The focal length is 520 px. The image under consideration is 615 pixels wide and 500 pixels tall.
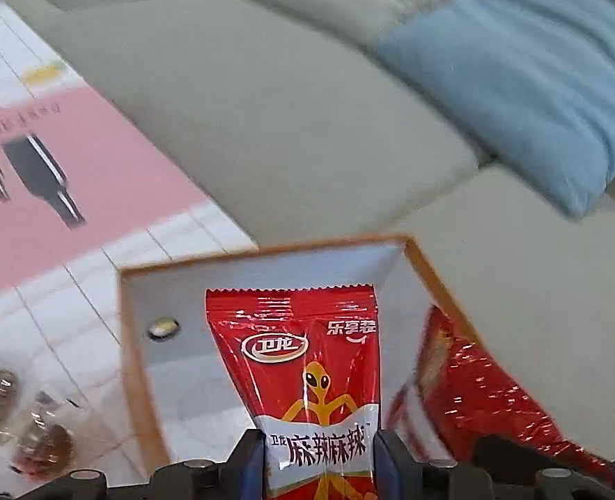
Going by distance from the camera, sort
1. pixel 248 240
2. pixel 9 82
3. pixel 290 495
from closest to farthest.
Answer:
pixel 290 495 < pixel 248 240 < pixel 9 82

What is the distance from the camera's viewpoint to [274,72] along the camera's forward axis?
2.494 ft

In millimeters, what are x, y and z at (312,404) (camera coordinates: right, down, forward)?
(1, 45, 149)

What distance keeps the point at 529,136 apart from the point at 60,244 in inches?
24.67

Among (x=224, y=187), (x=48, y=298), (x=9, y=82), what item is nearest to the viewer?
(x=48, y=298)

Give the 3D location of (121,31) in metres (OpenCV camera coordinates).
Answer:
(-0.308, -0.371, 0.779)

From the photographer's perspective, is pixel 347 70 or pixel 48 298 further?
pixel 347 70

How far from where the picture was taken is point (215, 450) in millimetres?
344

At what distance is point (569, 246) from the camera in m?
0.640

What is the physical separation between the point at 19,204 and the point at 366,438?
1.483 feet

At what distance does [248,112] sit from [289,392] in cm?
56.7

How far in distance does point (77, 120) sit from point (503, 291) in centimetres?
53.3

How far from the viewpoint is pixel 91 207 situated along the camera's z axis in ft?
1.587

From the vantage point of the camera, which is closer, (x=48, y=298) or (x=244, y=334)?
(x=244, y=334)

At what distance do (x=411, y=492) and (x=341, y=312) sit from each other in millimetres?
77

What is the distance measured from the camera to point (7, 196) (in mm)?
465

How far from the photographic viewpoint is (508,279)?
1.841ft

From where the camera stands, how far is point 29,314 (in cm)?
38.2

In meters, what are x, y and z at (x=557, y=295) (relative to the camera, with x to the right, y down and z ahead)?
(0.293, 0.047, 0.561)

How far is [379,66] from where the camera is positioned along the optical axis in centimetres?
85.9

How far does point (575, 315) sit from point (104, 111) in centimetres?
61.9

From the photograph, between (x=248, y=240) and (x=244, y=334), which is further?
(x=248, y=240)

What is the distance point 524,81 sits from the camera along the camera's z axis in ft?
2.358
